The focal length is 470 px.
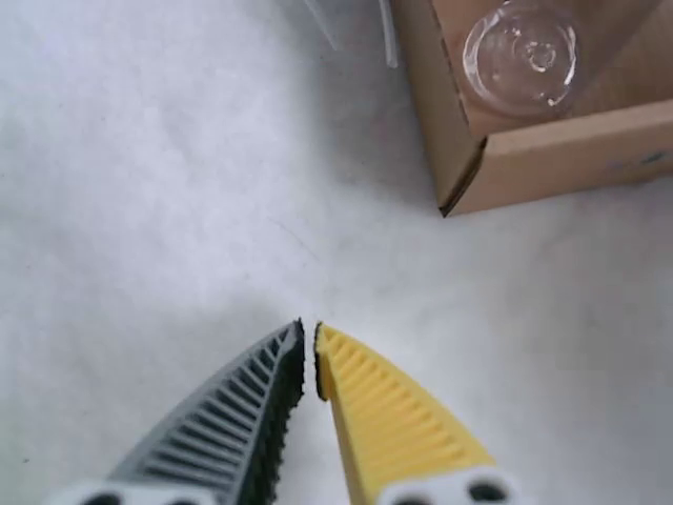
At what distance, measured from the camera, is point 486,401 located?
0.464 ft

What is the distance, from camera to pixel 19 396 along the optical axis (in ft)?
0.497

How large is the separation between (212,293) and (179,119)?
0.061 metres

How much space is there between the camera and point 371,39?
0.534 feet

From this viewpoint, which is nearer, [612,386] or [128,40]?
[612,386]

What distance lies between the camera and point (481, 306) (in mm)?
146

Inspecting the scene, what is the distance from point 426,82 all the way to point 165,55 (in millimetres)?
95

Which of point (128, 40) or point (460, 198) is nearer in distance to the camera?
point (460, 198)

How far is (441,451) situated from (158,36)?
0.161 metres

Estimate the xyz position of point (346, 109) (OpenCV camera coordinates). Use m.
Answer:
(0.003, -0.048, 0.159)

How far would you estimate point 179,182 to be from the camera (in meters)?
0.159

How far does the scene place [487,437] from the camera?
14.0 centimetres

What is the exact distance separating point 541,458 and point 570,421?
0.045 ft

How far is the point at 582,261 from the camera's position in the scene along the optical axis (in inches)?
5.75

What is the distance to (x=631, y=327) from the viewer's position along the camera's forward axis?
0.142 meters

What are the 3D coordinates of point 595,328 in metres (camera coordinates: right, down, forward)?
(0.077, 0.022, 0.143)

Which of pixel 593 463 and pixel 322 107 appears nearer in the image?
pixel 593 463
